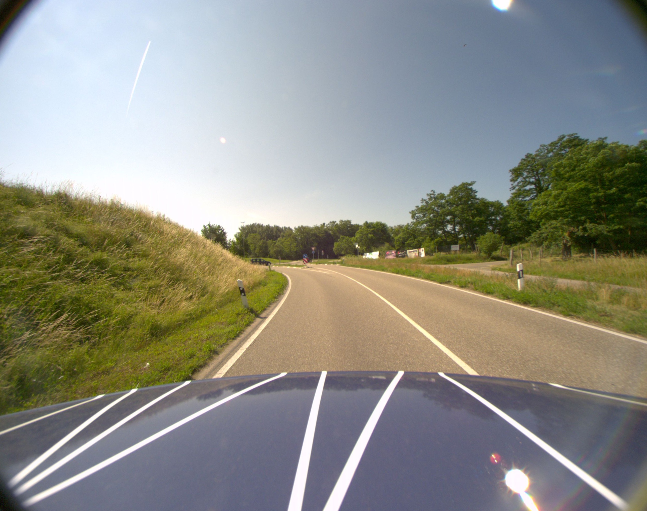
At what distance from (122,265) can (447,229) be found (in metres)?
86.2

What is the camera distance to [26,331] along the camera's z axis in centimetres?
406

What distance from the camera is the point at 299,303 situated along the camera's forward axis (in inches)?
319

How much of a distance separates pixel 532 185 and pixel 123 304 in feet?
235

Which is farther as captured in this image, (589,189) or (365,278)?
(589,189)

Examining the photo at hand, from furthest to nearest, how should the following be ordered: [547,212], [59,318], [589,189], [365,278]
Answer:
[547,212] > [589,189] > [365,278] > [59,318]

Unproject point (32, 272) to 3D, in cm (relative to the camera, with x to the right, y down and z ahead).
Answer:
(-621, 30, 482)

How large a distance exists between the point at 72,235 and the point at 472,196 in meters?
73.6

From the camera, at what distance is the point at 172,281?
8.46 metres

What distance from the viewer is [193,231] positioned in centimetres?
1918

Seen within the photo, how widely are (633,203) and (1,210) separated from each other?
139 ft

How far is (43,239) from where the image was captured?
20.6 feet

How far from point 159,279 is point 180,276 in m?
1.13

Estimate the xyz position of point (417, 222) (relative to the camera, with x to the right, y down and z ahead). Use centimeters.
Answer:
(2705, -1027, 6654)

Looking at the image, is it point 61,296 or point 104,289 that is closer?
point 61,296

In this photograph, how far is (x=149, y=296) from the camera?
23.1ft

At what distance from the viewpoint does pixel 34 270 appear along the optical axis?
510cm

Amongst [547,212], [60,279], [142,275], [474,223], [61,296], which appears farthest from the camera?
[474,223]

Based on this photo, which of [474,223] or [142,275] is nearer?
[142,275]

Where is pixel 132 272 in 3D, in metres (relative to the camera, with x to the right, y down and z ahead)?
(-6.40, 0.48, 7.59)

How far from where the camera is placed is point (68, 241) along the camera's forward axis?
719 centimetres

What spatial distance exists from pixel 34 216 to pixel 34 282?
13.4 feet

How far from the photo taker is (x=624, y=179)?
2144 centimetres
